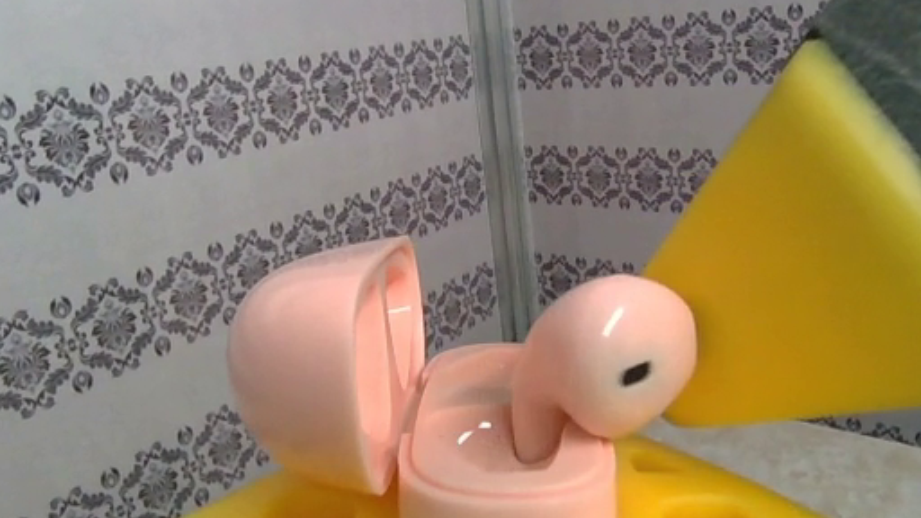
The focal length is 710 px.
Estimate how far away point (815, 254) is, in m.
0.063
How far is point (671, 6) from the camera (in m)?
0.685
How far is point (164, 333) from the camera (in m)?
0.531
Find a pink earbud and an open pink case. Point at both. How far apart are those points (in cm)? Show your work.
Pink earbud: pixel (610, 353), depth ≈ 6.5 cm
Open pink case: pixel (499, 484), depth ≈ 5.8 cm
Offset across the image ≈ 1.4 cm
Depth offset = 6.5 − 5.8 = 0.7 cm
Distance = √(offset across the image² + depth offset²) = √(1.4² + 0.7²) = 1.6 cm
